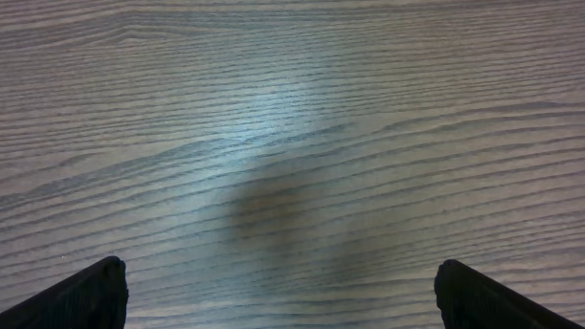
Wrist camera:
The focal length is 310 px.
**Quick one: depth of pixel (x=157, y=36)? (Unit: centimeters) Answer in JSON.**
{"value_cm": 22.6}

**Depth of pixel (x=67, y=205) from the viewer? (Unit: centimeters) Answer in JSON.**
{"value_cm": 22.3}

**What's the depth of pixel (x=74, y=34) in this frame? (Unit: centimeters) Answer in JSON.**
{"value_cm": 22.3}

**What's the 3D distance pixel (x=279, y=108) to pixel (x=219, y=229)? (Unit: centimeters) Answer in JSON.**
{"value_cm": 10.0}

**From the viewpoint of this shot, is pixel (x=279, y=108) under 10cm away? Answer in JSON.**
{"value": false}

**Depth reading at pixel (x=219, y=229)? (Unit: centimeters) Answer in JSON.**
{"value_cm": 23.0}

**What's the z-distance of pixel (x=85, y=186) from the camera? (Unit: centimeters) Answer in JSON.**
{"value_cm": 22.4}

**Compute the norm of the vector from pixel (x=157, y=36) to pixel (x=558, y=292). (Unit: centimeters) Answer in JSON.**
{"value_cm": 36.8}

